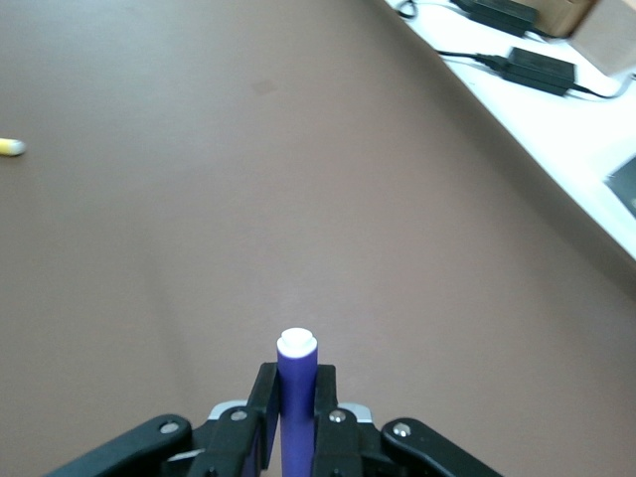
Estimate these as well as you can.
- Compute the depth of the purple pen at pixel 295,397 in camera coordinates. Use cm. Round it. Tell me briefly.
- That's 15 centimetres.
- Determine whether point 329,82 is positioned farther from the camera than point 314,315. Reply YES or NO.
- YES
- Depth of point 28,94 from the viewer? Use cm. Round it. Tell me briefly.
- The depth is 47 centimetres.
- Tell me the distance between point 314,315 and point 117,105. Use cm. Round it. Tell me briefly.
- Best guess: 36 centimetres.
- delta depth point 589,46 vs point 107,394? Use cm. Round it. Tell me briefly.
- Close to 30 centimetres.
- Find the distance between point 430,134 and the purple pen at pixel 295,397. Use cm. Round it. Tell me briefly.
- About 44 centimetres.
- At what distance from the camera does point 430,134 appear? Use cm. Round it. Tell me briefly.
- Close to 51 centimetres.
